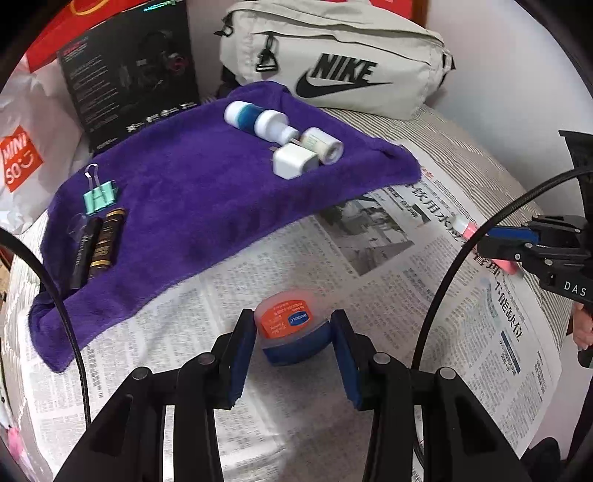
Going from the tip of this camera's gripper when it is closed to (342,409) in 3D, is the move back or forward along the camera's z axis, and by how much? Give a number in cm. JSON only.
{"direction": "back", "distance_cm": 2.6}

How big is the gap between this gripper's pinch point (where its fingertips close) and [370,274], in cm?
6.3

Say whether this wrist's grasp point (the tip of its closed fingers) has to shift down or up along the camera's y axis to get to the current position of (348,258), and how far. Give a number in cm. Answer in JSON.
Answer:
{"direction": "up", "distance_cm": 3.4}

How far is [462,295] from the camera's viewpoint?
0.450ft

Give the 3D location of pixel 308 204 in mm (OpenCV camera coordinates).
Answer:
(11, -40, 165)

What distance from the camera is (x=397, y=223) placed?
0.177 metres

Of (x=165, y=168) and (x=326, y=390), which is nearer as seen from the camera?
(x=326, y=390)

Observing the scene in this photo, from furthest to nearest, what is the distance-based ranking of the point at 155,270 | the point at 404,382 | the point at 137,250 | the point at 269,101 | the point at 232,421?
the point at 269,101
the point at 137,250
the point at 155,270
the point at 232,421
the point at 404,382

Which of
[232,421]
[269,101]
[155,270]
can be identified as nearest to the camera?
[232,421]

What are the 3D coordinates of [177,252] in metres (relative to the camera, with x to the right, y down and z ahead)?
(-0.072, -0.003, 0.128)

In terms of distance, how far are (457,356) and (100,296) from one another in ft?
0.802

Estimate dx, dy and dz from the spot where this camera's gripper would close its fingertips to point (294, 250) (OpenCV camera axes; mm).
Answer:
(1, -40, 33)

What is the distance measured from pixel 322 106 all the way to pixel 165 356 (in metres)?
0.364

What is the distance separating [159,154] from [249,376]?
0.265 meters

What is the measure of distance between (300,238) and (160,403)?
0.455 feet

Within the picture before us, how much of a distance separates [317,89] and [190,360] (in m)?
0.342

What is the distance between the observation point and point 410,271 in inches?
6.04

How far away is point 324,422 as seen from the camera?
100 mm

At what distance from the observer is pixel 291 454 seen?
3.54 inches

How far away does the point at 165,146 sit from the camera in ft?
0.752

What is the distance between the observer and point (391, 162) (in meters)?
0.178

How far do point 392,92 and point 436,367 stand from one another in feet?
1.158

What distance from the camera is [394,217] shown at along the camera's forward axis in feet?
0.594

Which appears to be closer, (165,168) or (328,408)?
(328,408)

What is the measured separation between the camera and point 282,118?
0.210m

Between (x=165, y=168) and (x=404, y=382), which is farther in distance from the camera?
(x=165, y=168)

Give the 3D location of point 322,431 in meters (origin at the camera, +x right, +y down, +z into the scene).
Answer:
(0.016, 0.095, 0.097)
